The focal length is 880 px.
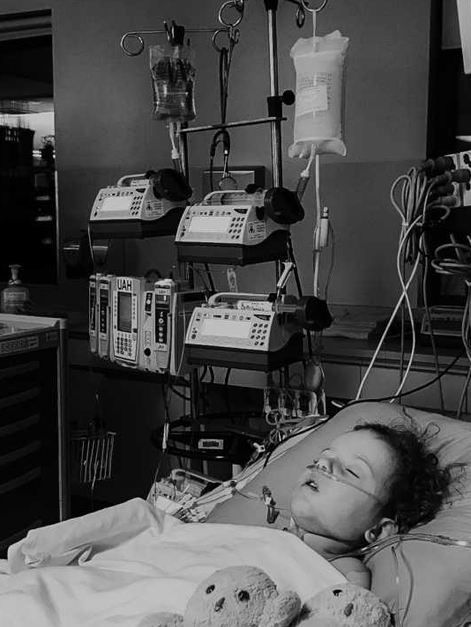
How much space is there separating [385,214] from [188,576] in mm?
1986

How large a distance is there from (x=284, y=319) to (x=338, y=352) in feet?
1.87

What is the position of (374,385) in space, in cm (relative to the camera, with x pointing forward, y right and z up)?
(268, 42, -22)

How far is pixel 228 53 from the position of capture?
2640 mm

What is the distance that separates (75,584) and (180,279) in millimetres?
1185

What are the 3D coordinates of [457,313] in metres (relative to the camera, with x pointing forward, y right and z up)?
(2.68, 0.68, 0.00)

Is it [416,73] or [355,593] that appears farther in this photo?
[416,73]

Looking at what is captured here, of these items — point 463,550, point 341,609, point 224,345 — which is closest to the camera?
point 341,609

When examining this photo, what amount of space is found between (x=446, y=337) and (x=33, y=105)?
238cm

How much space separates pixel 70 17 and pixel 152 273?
1.57 meters

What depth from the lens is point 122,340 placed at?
8.44ft

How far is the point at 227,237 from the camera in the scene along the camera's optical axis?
7.25ft

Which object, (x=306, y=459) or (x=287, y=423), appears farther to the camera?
(x=287, y=423)

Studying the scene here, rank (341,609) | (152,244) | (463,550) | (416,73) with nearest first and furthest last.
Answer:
(341,609) < (463,550) < (416,73) < (152,244)

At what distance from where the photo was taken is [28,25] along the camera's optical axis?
157 inches

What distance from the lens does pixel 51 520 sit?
2.89m

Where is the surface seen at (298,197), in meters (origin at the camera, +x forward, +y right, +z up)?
(2.27, 0.16, 0.30)

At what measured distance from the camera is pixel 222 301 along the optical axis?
235 centimetres

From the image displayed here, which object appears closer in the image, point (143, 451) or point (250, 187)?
point (250, 187)

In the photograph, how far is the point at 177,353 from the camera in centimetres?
245

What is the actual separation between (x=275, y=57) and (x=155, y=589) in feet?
4.73

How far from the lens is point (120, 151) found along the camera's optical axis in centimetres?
375

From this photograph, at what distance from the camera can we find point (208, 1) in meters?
3.50
